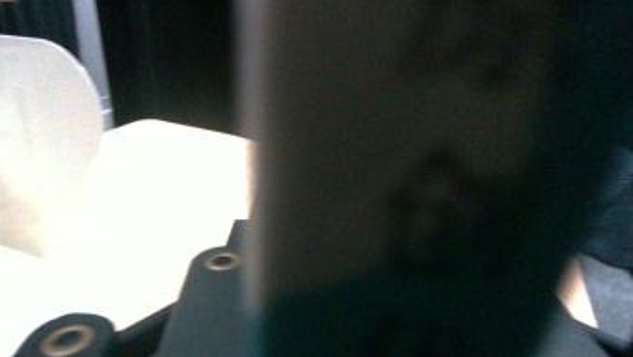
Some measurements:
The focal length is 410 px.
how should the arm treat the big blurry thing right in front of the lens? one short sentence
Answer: Move slowly and get a clearer view before gripping it, since it's very close and its shape is hard to make out.
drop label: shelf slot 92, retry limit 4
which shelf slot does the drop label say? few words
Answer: slot 92
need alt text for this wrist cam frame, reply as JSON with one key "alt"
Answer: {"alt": "Wrist camera view mostly blocked by a large, out-of-focus object, with gripper parts below and a bright surface behind"}
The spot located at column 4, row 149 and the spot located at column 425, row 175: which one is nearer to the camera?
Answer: The spot located at column 425, row 175
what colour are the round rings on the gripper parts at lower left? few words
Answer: brass, goldish brown
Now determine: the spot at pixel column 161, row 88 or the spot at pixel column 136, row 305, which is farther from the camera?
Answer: The spot at pixel column 161, row 88
